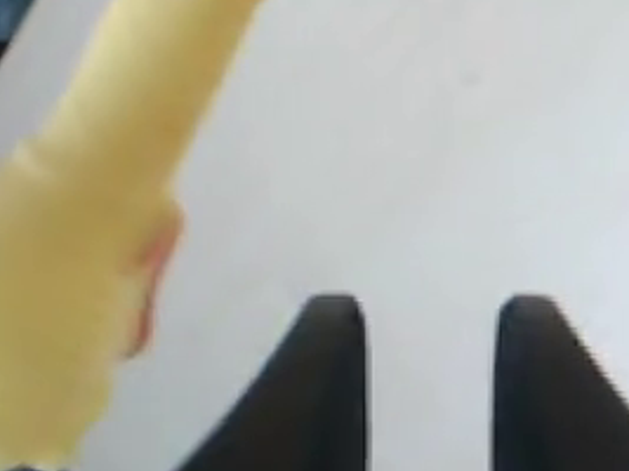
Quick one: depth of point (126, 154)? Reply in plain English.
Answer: That's 20.5 centimeters.
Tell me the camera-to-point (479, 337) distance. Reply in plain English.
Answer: Estimated at 44.1 centimeters.
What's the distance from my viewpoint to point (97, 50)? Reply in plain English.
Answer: Roughly 20.0 centimeters from the viewpoint.
